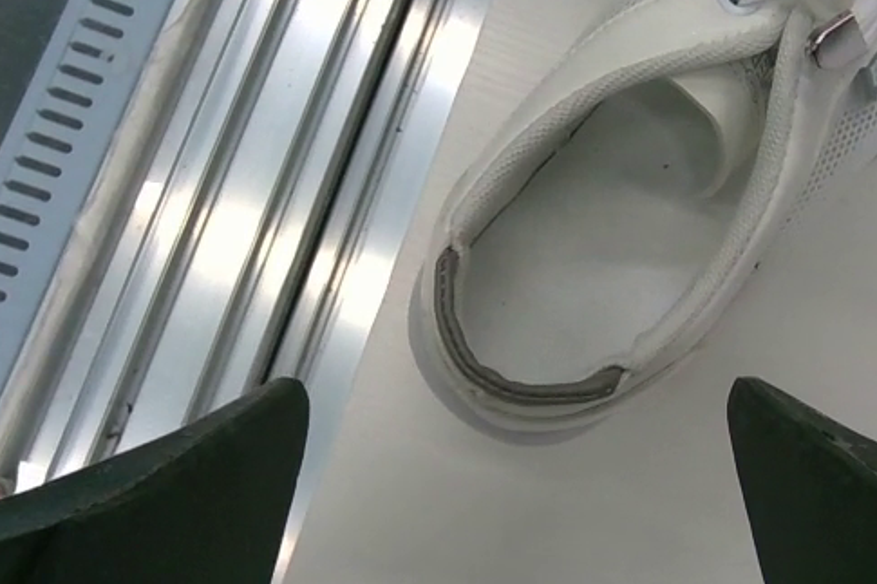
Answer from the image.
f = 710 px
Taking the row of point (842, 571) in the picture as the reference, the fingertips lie above it.
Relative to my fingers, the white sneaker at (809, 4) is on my right.
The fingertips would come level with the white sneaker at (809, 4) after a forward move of 2.1 in.
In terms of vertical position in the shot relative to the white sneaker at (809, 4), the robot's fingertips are further down.
